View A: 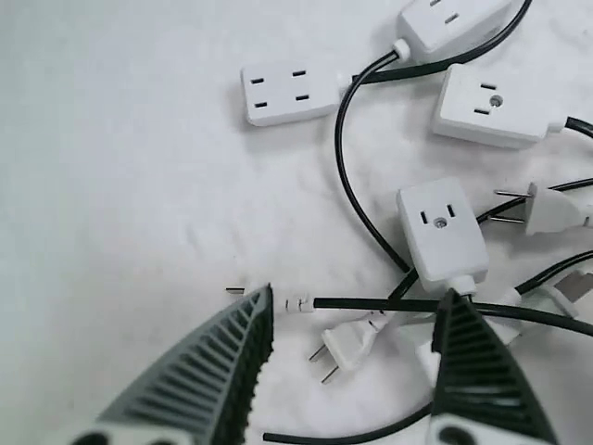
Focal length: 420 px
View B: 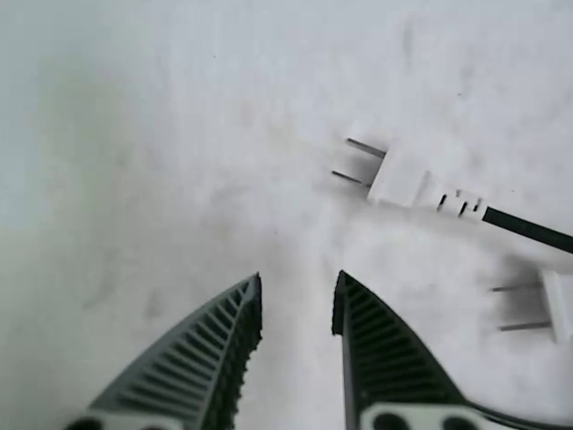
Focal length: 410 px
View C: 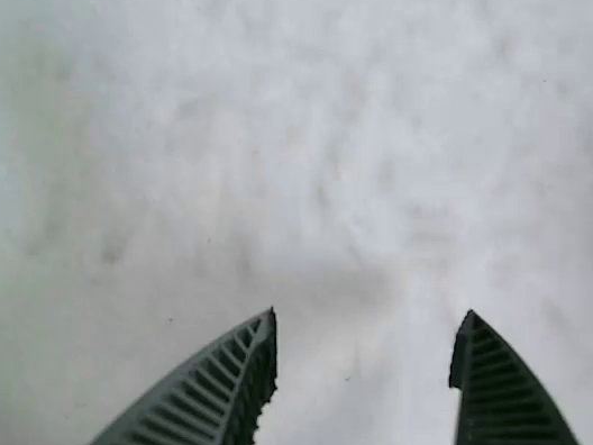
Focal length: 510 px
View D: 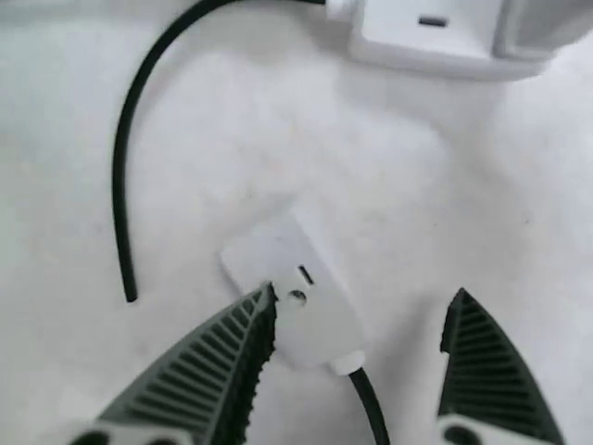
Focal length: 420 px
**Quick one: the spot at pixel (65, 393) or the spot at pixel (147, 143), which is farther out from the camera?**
The spot at pixel (65, 393)

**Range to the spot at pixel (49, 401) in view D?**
15.2 cm

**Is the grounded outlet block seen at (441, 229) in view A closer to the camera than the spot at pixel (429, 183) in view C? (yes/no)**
No

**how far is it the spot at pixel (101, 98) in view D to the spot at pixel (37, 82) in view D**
1.7 cm

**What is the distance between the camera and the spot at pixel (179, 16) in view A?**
21.3 cm

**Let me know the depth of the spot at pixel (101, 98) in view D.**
11.4 cm

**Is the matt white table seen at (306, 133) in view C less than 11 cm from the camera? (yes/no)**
No

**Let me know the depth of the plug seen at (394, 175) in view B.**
13.5 cm

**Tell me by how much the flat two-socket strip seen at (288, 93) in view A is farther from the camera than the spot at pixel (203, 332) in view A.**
9.7 cm

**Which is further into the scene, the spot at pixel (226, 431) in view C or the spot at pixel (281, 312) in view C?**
The spot at pixel (281, 312) in view C

